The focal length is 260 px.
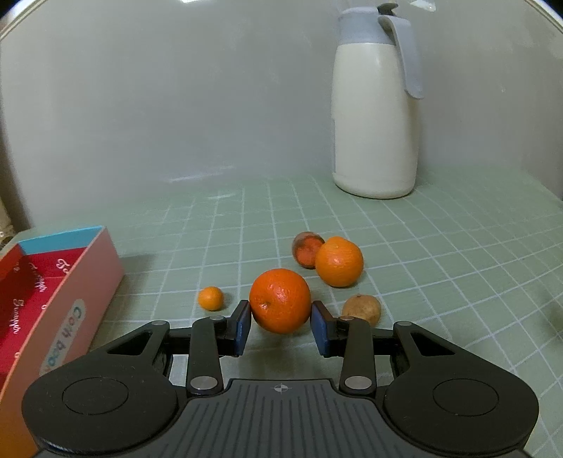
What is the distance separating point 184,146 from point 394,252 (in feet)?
1.200

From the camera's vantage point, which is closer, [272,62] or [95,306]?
[95,306]

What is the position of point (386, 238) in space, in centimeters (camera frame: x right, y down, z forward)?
(11.2, -0.4, 26.3)

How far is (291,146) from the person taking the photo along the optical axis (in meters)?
0.422

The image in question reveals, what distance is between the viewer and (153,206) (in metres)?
0.380

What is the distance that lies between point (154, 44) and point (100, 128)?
181 mm

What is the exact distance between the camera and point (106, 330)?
17.9cm

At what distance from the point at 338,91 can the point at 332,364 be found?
311 millimetres

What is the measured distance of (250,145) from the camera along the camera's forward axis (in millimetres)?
417

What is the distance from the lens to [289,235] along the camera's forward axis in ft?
0.920

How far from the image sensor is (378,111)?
27.5 centimetres

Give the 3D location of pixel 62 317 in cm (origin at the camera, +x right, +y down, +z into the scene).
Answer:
(-15.4, 5.3, 13.2)

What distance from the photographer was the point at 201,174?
0.436m

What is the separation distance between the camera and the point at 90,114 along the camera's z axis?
1.149 ft

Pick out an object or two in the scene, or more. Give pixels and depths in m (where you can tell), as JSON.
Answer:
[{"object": "reddish fruit", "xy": [305, 247], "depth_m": 0.219}, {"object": "brown fruit", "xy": [361, 309], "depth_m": 0.159}, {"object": "green checked mat", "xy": [440, 267], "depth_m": 0.213}, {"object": "red box", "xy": [53, 303]}]

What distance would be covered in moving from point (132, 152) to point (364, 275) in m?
0.432

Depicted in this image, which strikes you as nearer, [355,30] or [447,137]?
[355,30]

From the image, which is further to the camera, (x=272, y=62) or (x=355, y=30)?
(x=272, y=62)
